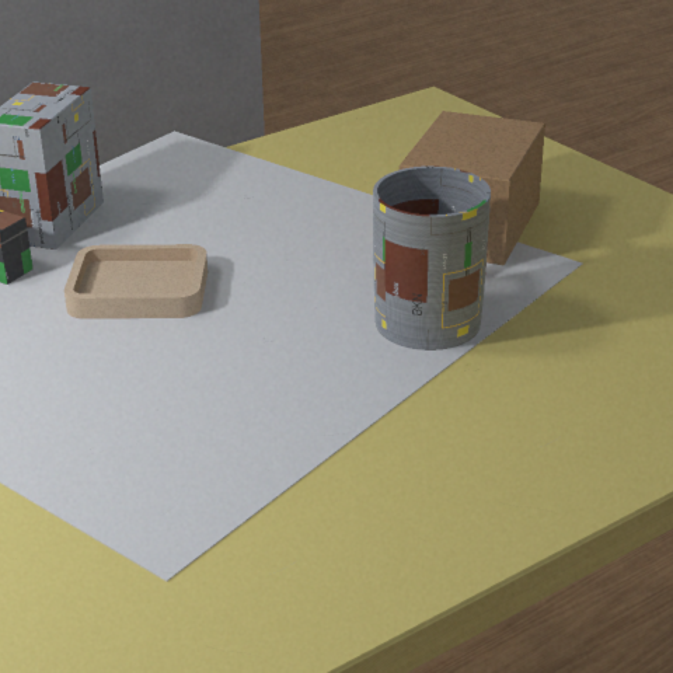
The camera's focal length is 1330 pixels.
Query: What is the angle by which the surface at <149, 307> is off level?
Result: 90 deg
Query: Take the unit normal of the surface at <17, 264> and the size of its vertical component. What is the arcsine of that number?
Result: 0 deg
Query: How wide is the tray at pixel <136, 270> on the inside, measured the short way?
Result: 6.6 centimetres
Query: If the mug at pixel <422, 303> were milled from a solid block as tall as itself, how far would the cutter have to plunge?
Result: 9.1 centimetres
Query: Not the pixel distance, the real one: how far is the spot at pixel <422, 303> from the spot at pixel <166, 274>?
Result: 20.6 centimetres
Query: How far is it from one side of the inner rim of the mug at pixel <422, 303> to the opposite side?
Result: 7.0 centimetres
